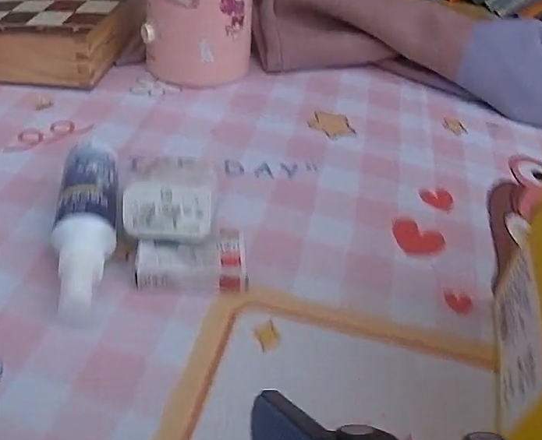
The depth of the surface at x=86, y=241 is 27 cm.
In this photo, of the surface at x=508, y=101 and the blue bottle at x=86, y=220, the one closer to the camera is the blue bottle at x=86, y=220.
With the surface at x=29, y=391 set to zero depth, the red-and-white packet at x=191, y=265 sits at 5 cm.
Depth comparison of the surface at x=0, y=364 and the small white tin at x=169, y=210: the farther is the small white tin at x=169, y=210.
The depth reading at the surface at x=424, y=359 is 28 cm.
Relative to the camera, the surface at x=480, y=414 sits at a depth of 25 cm.
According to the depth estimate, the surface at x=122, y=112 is 42 cm from the camera.
